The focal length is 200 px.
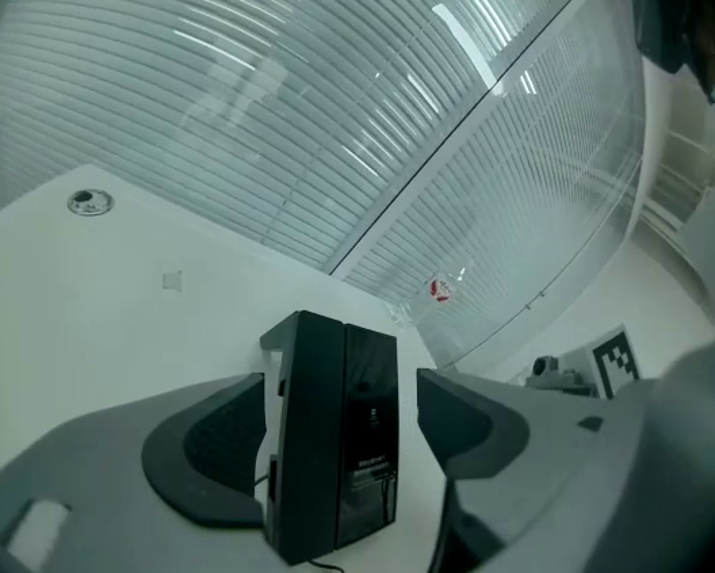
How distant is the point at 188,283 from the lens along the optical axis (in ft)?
0.648

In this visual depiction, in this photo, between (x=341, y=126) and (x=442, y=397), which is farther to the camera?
(x=341, y=126)

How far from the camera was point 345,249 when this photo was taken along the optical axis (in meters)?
0.431

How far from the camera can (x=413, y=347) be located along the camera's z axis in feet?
1.616

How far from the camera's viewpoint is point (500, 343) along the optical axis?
4.084ft

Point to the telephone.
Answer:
[333,459]

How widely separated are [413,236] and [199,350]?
0.475 m

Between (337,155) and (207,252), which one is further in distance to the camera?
(337,155)

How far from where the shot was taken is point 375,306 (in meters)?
0.493

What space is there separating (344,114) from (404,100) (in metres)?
0.111

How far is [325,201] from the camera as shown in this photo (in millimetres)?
371

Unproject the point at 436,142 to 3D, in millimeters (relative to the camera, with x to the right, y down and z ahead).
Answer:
(152, -263, 320)

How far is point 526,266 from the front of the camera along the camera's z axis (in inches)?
28.90

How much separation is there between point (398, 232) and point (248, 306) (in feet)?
1.186

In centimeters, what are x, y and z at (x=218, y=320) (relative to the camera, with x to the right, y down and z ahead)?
(-15.8, 4.1, 20.3)

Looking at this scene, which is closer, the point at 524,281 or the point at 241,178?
the point at 241,178

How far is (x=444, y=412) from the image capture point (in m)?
0.066

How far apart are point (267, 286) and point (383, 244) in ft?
0.957
